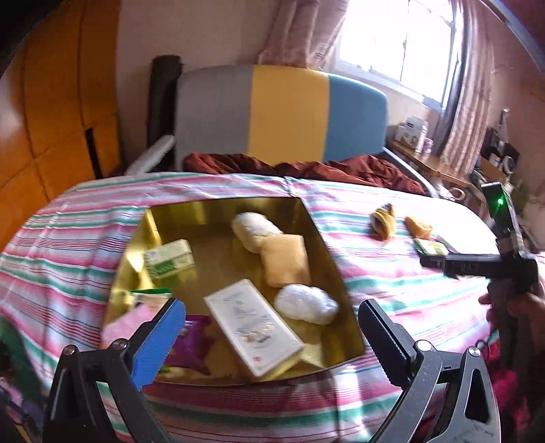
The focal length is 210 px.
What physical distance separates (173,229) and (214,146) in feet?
2.403

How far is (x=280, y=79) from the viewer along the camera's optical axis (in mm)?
800

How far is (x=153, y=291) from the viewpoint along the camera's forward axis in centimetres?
23.5

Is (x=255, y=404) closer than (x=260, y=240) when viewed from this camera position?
Yes

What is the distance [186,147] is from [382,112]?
1.088 metres

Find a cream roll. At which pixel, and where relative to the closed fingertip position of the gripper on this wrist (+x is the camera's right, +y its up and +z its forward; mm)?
[253,226], offset (-26, 52, 182)

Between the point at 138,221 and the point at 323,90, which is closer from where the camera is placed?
the point at 138,221

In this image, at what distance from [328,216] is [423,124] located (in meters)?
1.279

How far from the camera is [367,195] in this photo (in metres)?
0.521

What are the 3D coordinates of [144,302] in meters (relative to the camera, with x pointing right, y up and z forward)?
(-0.157, -0.080, 0.217)

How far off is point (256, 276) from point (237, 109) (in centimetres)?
87.9

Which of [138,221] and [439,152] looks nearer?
[138,221]

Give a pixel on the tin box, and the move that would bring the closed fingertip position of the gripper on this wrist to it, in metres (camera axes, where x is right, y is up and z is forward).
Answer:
(327, 259), offset (0.075, 0.006, 0.143)

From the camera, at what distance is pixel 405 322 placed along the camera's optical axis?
9.57 inches

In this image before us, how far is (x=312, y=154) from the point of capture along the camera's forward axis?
3.249 ft

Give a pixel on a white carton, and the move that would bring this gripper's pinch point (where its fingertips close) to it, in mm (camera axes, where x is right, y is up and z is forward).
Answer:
[252,326], offset (-17, -47, 49)

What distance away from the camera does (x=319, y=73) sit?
2.657 feet

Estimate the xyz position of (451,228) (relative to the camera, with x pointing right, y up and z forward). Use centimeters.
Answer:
(55.9, 2.9, 47.0)

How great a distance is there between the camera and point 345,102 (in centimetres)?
86.4

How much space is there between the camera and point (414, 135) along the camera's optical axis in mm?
1059
